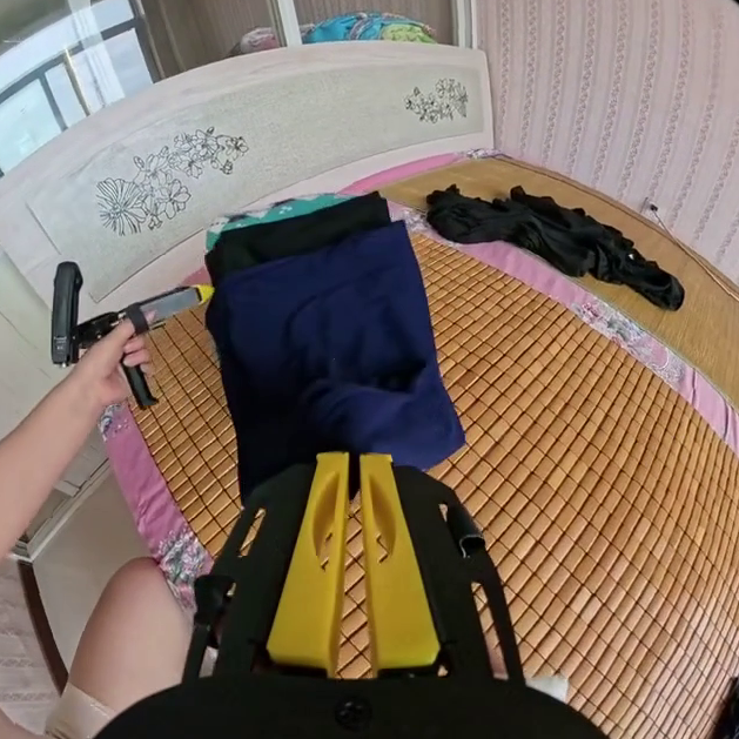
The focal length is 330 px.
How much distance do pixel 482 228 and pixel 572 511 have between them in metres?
0.768

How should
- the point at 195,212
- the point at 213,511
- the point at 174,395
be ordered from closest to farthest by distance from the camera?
1. the point at 213,511
2. the point at 174,395
3. the point at 195,212

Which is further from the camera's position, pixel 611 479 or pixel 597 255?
pixel 597 255

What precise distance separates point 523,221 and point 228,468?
3.160ft

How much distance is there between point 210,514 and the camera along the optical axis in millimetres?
390

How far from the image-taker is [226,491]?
41.0 centimetres

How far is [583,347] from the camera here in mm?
621

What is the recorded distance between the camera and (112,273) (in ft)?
2.166

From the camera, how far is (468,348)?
24.77 inches

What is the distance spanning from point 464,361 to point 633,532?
42.4 cm

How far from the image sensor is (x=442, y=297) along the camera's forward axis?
0.725m

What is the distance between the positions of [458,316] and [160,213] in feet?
2.419

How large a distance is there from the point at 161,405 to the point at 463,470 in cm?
53.1

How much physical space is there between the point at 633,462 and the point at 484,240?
0.688 meters

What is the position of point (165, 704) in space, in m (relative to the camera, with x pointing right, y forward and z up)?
(-0.035, 0.028, -0.053)

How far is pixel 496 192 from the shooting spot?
1114 millimetres

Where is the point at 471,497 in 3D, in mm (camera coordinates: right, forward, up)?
(152, 438, -180)

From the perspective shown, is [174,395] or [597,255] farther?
[597,255]

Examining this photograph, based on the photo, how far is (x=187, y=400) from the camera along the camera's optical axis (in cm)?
52.3

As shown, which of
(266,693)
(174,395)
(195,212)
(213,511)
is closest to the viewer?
(266,693)

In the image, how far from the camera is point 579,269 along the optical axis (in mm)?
797

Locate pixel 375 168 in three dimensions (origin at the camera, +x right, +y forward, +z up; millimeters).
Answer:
(26, 1103, 730)

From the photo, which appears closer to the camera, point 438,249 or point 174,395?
point 174,395
